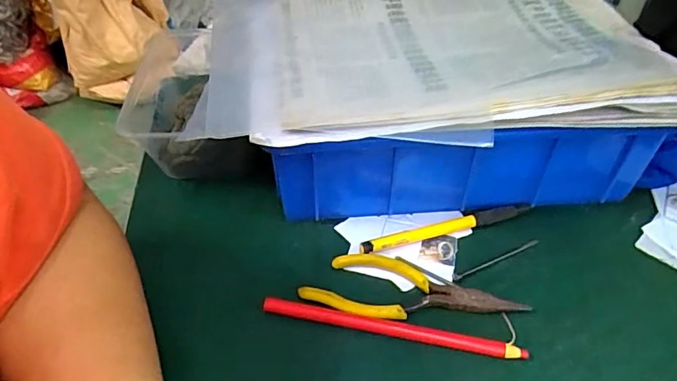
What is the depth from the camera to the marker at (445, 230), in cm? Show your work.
Edges: (358, 249), (530, 206)
True span across the line of sight ≈ 12.9 cm
Apparent span = √((530 − 358)² + (249 − 206)²) = 177 px
Focal length ≈ 490 px
Depth = focal length × true span / apparent span = 490 × 12.9 / 177 = 35.7 cm
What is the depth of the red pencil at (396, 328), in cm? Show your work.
Edges: (263, 303), (530, 356)
True span across the line of sight ≈ 16.8 cm
Apparent span = √((530 − 263)² + (356 − 303)²) = 272 px
Depth = focal length × true span / apparent span = 490 × 16.8 / 272 = 30.3 cm
